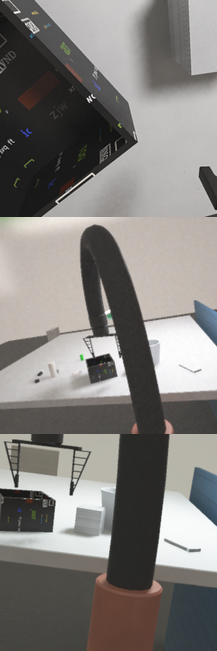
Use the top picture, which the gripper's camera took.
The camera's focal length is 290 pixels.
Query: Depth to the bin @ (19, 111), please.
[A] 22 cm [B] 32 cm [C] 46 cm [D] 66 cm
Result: [A]
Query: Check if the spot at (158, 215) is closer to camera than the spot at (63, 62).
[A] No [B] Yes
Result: [A]
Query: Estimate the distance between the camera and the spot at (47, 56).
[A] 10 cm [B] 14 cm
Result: [B]
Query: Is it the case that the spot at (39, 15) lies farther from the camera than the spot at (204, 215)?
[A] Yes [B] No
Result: [B]
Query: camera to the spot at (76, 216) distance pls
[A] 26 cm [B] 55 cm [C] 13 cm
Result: [A]
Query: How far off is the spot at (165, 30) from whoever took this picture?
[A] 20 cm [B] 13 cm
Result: [A]
